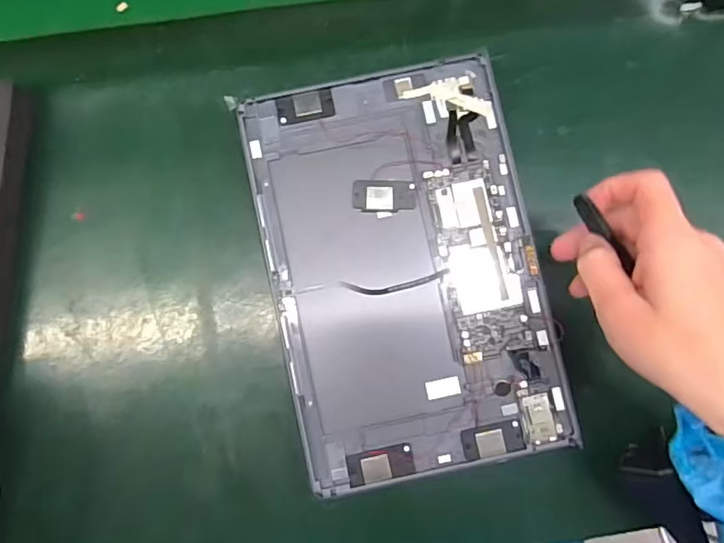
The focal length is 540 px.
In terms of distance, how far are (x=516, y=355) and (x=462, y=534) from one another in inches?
4.79

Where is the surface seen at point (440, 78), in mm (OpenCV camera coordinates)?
(52, -127, 352)

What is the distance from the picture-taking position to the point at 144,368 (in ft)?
1.17

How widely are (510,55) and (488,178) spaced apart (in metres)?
0.10

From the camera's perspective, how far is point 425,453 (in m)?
0.33

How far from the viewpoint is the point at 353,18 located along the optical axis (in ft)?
1.27

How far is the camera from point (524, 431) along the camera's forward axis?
1.085 ft

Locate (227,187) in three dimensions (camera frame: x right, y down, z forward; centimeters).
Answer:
(-9.3, -5.8, 37.0)

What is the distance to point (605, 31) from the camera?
38.8 centimetres

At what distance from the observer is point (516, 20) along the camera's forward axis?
39.1 centimetres

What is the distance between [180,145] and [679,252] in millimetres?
313

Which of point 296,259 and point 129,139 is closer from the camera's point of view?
point 296,259

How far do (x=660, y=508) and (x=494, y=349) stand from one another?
0.14 metres

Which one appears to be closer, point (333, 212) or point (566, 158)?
point (333, 212)

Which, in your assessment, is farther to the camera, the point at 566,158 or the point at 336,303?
the point at 566,158

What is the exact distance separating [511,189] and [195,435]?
0.26m

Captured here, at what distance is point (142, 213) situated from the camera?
1.211 ft

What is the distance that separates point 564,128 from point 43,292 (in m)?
0.38

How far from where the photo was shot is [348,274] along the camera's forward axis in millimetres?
344

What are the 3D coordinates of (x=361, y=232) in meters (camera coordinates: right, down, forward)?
(0.000, -0.025, 0.345)

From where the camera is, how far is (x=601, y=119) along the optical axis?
0.38m
